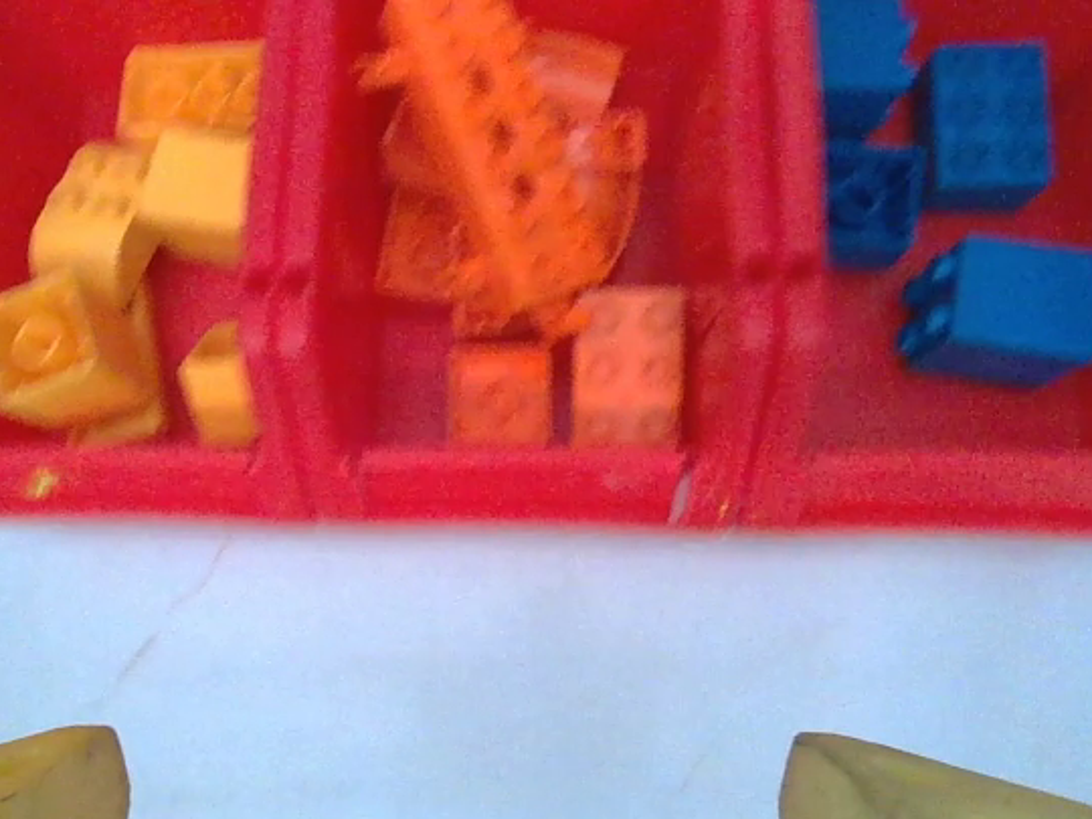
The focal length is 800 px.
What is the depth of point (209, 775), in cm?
25.9
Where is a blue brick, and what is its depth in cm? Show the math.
Location: (874, 183)
Edges: (875, 148), (875, 267)
Apparent span = 267 - 148 = 119 px
Actual span ≈ 3.6 cm
Depth = focal length · actual span / apparent span = 800 · 3.6 / 119 = 24.2 cm
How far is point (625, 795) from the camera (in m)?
0.243
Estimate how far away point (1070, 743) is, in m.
0.231
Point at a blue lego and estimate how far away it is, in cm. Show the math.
Location: (981, 92)
Edges: (981, 44), (987, 208)
Apparent span = √((987 - 981)² + (208 - 44)²) = 164 px
Actual span ≈ 5.0 cm
Depth = focal length · actual span / apparent span = 800 · 5.0 / 164 = 24.4 cm
